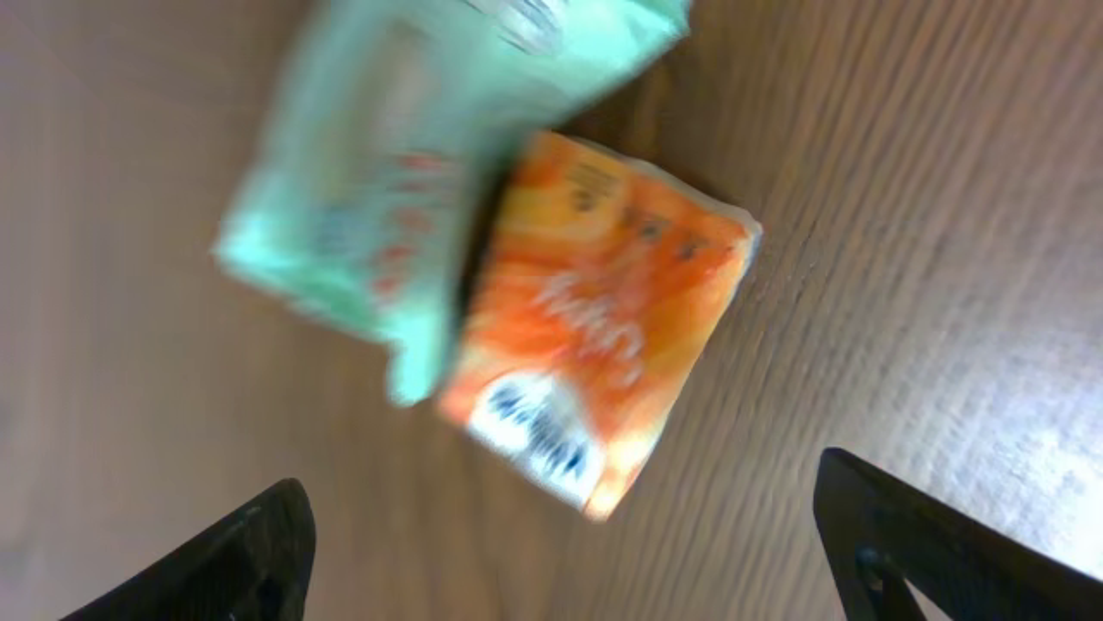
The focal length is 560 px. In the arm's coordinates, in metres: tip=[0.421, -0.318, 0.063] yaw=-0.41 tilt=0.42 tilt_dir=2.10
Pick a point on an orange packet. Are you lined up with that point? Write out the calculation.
Orange packet: at (593, 337)
Where the gripper would land: (600, 434)
Error right in the picture ≈ -0.002 m
Error up in the picture ≈ 0.022 m
Picture right, in the arm's axes = (cos(yaw), sin(yaw)) = (cos(-0.41), sin(-0.41)) = (0.917, -0.399)
Picture up, in the arm's axes = (-sin(yaw), cos(yaw)) = (0.399, 0.917)
Move = error right × picture right + error up × picture up = -0.002 × (0.917, -0.399) + 0.022 × (0.399, 0.917) = (0.007, 0.021) m
Target = tip + move = (0.421, -0.318) + (0.007, 0.021) = (0.428, -0.297) m
Length of the move = √(0.007² + 0.021²) = 0.022 m
Lined up (within 0.02 m)? 0.022 ≥ 0.02, so no
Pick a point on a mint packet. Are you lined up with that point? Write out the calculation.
Mint packet: at (414, 190)
Where the gripper would land: (600, 434)
Error right in the picture ≈ -0.043 m
Error up in the picture ≈ 0.054 m
Picture right, in the arm's axes = (cos(yaw), sin(yaw)) = (cos(-0.41), sin(-0.41)) = (0.917, -0.399)
Picture up, in the arm's axes = (-sin(yaw), cos(yaw)) = (0.399, 0.917)
Move = error right × picture right + error up × picture up = -0.043 × (0.917, -0.399) + 0.054 × (0.399, 0.917) = (-0.018, 0.067) m
Target = tip + move = (0.421, -0.318) + (-0.018, 0.067) = (0.403, -0.251) m
Length of the move = √((-0.018)² + 0.067²) = 0.069 m
Lined up (within 0.02 m)? 0.069 ≥ 0.02, so no
